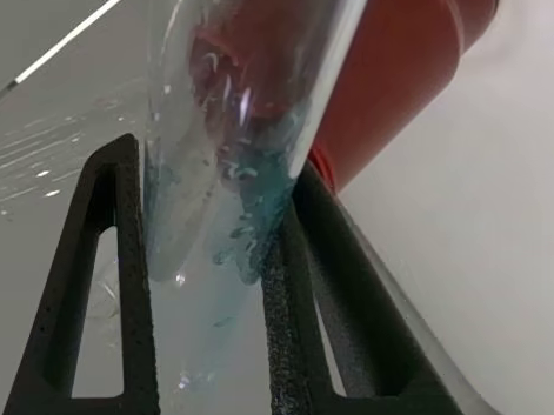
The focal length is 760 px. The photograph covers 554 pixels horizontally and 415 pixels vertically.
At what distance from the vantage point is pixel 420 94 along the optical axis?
0.26 meters

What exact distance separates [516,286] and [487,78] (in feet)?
0.47

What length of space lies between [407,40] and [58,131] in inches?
9.16

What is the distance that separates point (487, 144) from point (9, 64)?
0.24m

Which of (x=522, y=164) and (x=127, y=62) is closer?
(x=522, y=164)

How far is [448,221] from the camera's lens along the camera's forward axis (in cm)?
41.3

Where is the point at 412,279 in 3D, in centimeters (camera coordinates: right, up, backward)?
(8.2, -4.5, -50.7)

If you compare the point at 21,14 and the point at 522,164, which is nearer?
the point at 522,164

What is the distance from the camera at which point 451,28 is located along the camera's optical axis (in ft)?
0.83

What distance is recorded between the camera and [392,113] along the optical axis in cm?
24.9

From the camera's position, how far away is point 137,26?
426 millimetres

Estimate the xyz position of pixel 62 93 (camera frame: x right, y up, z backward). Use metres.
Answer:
(-0.120, 0.064, -0.409)

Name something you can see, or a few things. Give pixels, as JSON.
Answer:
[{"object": "tube", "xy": [254, 8]}]

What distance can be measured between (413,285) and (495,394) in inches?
4.00

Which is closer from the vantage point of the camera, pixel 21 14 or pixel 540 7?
pixel 540 7

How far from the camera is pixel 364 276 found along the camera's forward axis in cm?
10.1

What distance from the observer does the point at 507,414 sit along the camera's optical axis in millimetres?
557

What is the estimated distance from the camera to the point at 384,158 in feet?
1.36
